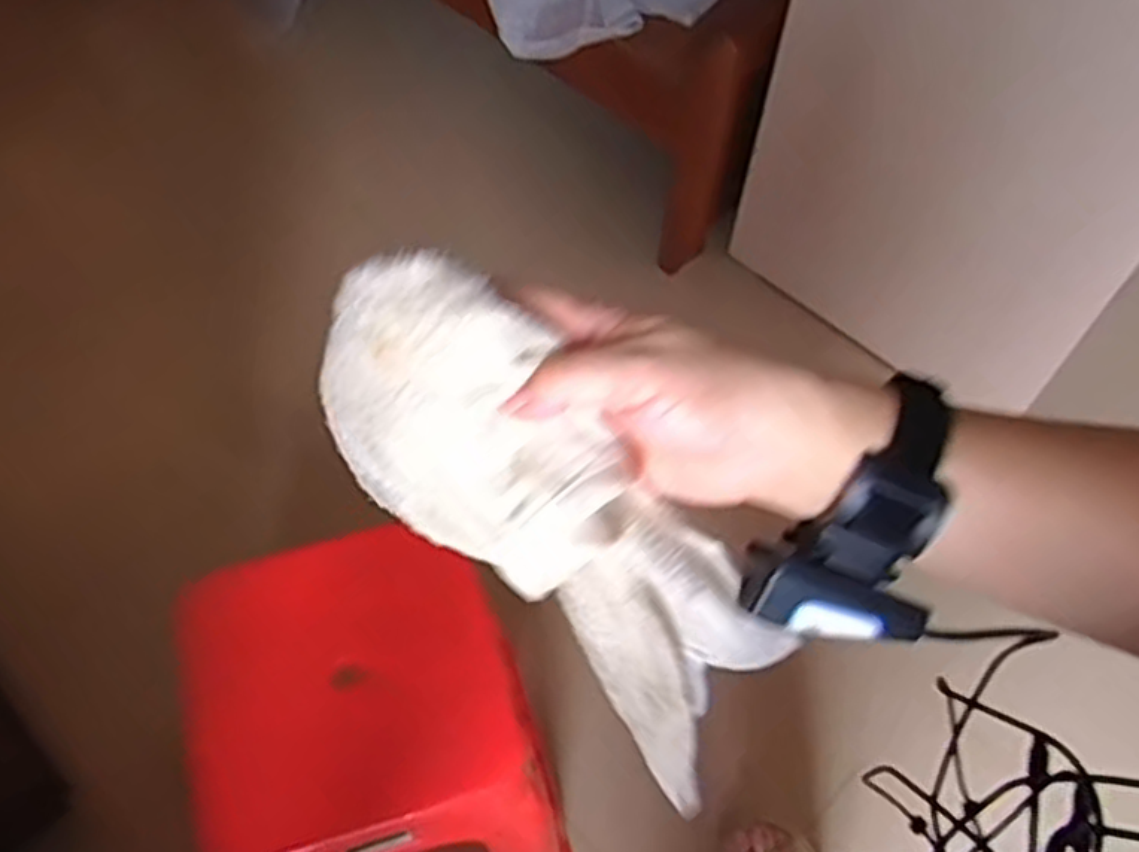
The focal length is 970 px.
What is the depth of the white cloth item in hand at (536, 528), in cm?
42.2
